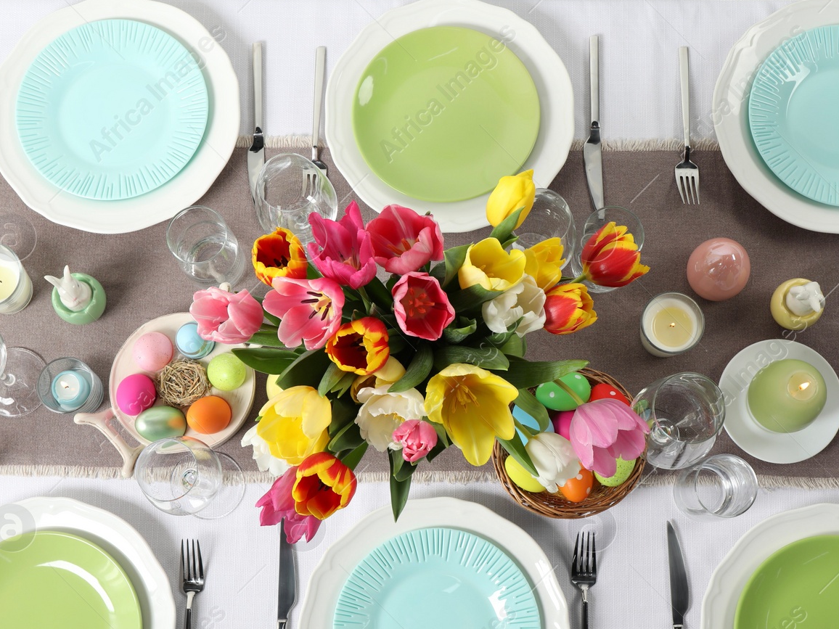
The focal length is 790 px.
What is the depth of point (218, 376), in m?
0.832
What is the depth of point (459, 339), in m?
0.550
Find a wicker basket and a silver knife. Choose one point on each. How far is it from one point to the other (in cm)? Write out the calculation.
Wicker basket: pixel (559, 501), depth ≈ 77.9 cm
Silver knife: pixel (678, 617), depth ≈ 84.1 cm
Offset across the image ≈ 18.8 cm
Depth offset = 84.1 - 77.9 = 6.2 cm
Total distance = sqrt(offset across the image^2 + depth offset^2) = sqrt(18.8^2 + 6.2^2) = 19.8 cm
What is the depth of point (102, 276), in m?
0.885
